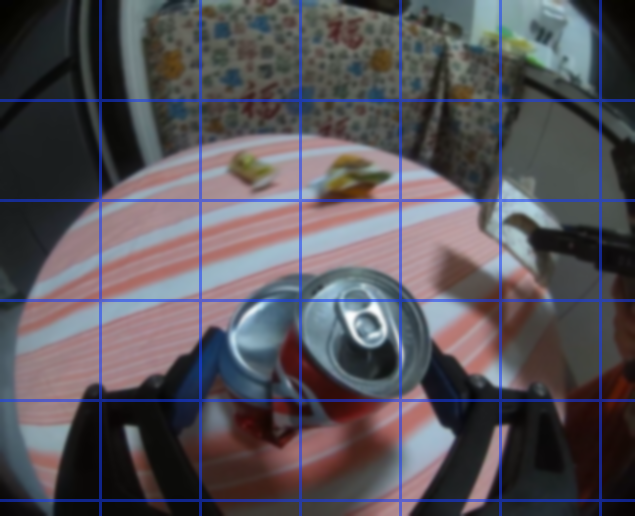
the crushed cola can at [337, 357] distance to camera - 73 millimeters
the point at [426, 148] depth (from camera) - 814 millimeters
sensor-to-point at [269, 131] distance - 643 millimeters
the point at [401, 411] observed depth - 134 millimeters
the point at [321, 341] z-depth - 74 millimeters
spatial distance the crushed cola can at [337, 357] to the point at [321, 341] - 7 millimeters
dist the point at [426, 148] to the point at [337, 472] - 1000 millimeters
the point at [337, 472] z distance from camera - 105 millimeters
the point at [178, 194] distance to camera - 274 millimeters
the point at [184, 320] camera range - 166 millimeters
